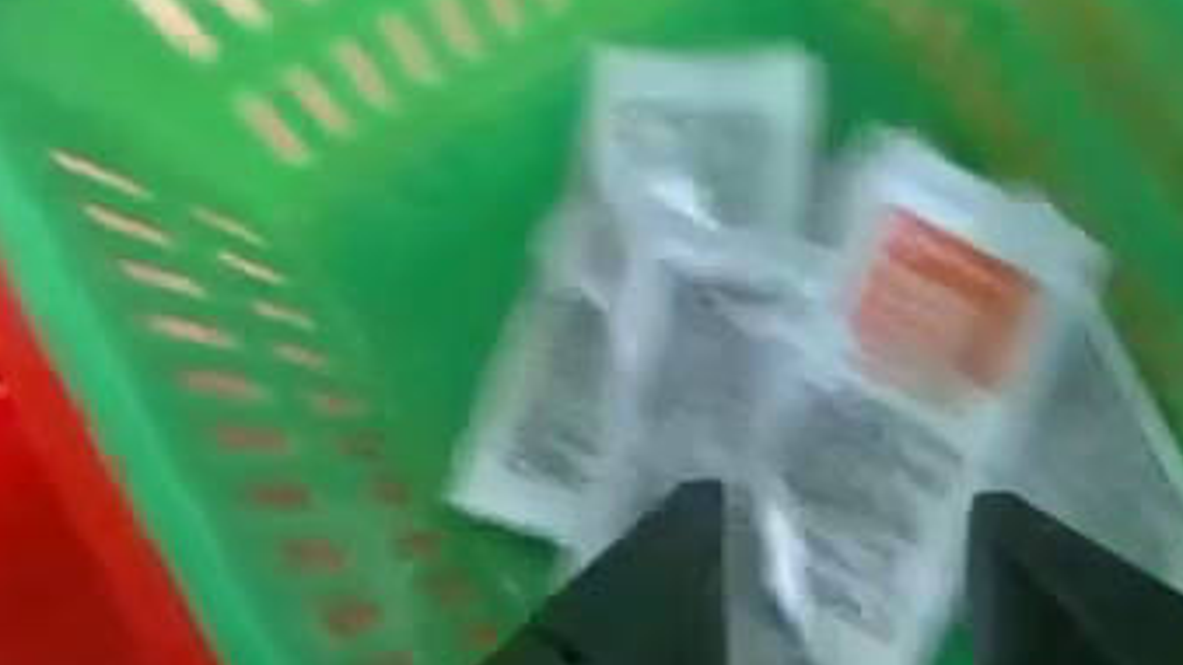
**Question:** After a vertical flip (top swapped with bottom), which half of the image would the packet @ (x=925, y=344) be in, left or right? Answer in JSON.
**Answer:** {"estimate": "right"}

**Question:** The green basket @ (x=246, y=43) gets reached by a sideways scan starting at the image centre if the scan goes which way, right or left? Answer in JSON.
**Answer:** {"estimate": "left"}

